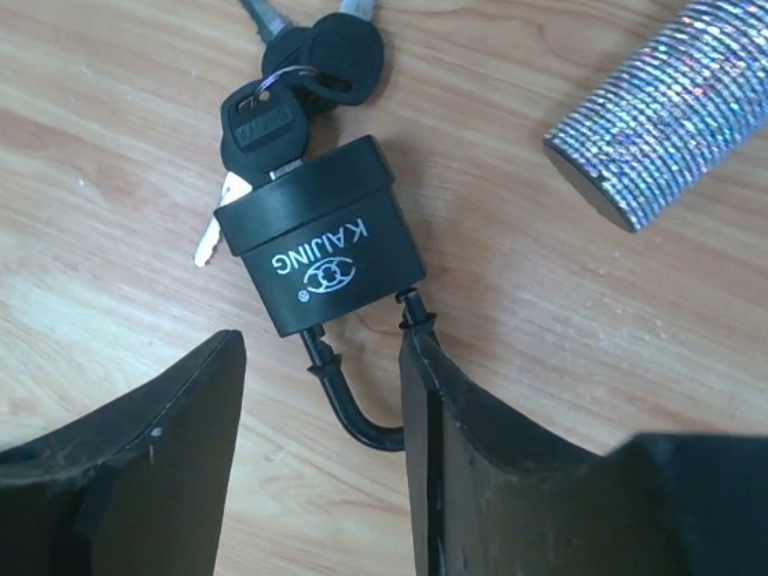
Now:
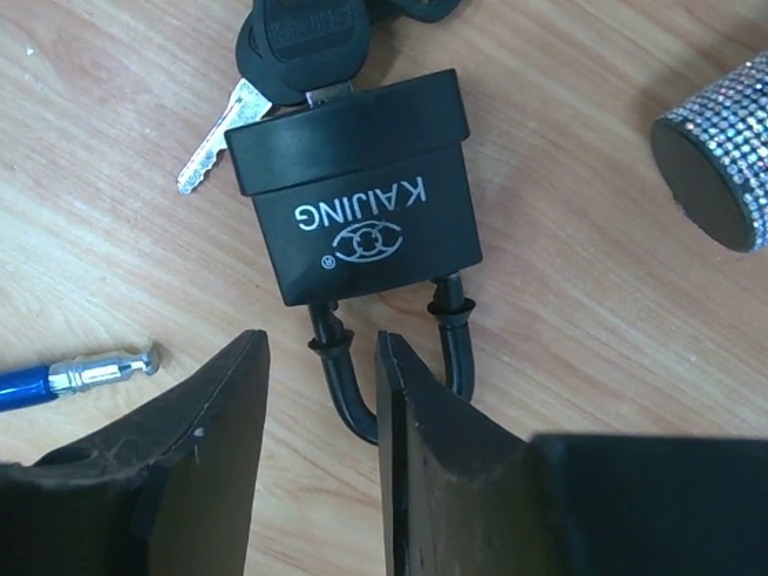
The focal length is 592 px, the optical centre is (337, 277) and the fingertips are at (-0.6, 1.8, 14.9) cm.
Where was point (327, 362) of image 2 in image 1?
[324, 382]
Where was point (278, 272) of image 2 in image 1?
[269, 312]
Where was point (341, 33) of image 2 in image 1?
[286, 125]
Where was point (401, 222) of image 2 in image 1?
[352, 255]
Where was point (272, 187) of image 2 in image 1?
[252, 245]
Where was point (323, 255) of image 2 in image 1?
[299, 291]
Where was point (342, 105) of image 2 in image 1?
[290, 175]
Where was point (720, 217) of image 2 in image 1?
[607, 208]
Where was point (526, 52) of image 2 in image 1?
[439, 112]
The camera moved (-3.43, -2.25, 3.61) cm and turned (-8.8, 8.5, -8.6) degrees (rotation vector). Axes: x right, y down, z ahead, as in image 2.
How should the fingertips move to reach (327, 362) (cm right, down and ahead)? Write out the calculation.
In image 1: (324, 382)
Lens distortion: small
Without the rotation = (324, 382) rotated by (8.8, -8.5, 8.6) degrees = (227, 281)
Disparity in x = 227 − 327 = -100 px
Pixels from centre = 227 − 337 = -110 px
Depth = (focal length × move right − pixels from centre × move ahead) / disparity = (592 × (-3.43) − (-110) × 3.61) / (-100) = (-2030.56 − (-397.1)) / (-100) = -1633.46 / (-100) = 16.3 cm
Right of the camera = (x − centre x) × depth / focal length = (327 − 337) × 16.3 / 592 = -0.3 cm
Down from the camera = (y − centre y) × depth / focal length = (362 − 277) × 16.3 / 592 = 2.3 cm
Offset = (right, down, depth) − fingertips = (-0.3, 2.3, 16.3) − (-0.6, 1.8, 14.9) = (0.3, 0.5, 1.4) cm
Would closing now pinch that exact spot? maybe
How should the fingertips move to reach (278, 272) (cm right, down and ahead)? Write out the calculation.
In image 1: (269, 312)
Lens distortion: small
Without the rotation = (269, 312) rotated by (8.8, -8.5, 8.6) degrees = (180, 203)
Disparity in x = 180 − 278 = -98 px
Pixels from centre = 180 − 337 = -157 px
Depth = (focal length × move right − pixels from centre × move ahead) / disparity = (592 × (-3.43) − (-157) × 3.61) / (-98) = (-2030.56 − (-566.77)) / (-98) = -1463.79 / (-98) = 14.9 cm
Right of the camera = (x − centre x) × depth / focal length = (278 − 337) × 14.9 / 592 = -1.5 cm
Down from the camera = (y − centre y) × depth / focal length = (272 − 277) × 14.9 / 592 = -0.1 cm
Offset = (right, down, depth) − fingertips = (-1.5, -0.1, 14.9) − (-0.6, 1.8, 14.9) = (-0.9, -1.9, 0.0) cm
Would closing now pinch that exact spot? maybe
